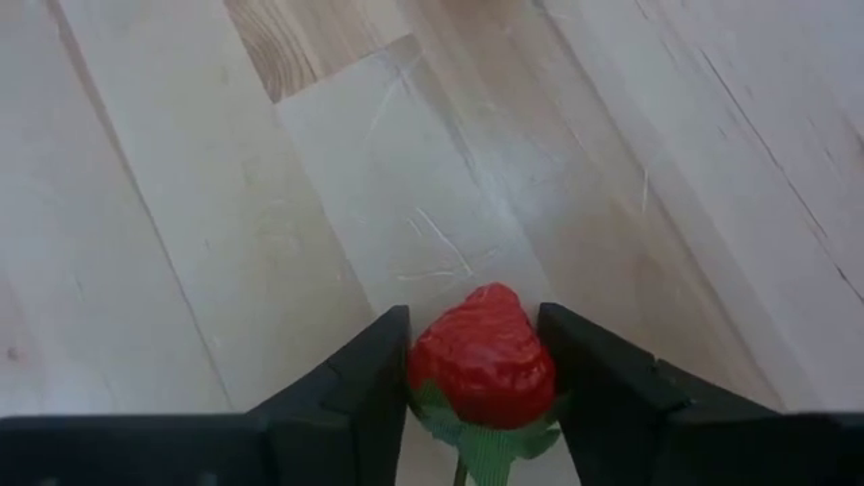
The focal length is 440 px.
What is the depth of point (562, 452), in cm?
10.7
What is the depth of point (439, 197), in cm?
11.5
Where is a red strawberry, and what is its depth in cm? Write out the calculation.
Pixel: (479, 357)
Edge pixels: (435, 320), (547, 450)
Size in the image = sqrt((547 - 435)^2 + (450 - 320)^2) = 172 px
Actual size ≈ 3.5 cm
Depth = focal length * actual size / size in the image = 440 * 3.5 / 172 = 9.0 cm
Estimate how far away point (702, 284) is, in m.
0.108
